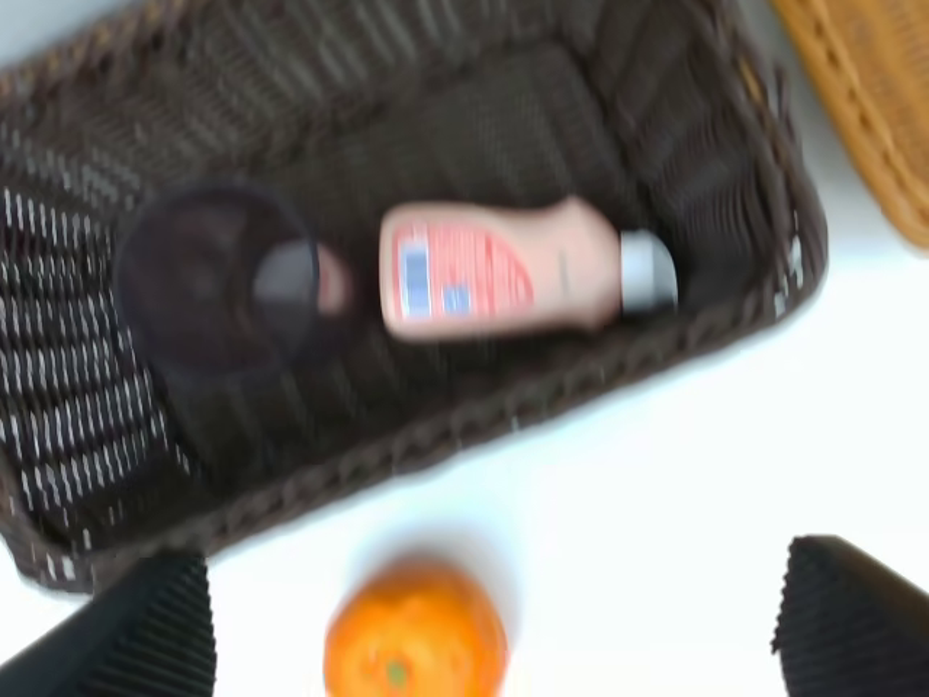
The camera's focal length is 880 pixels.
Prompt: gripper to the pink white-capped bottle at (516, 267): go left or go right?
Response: Right.

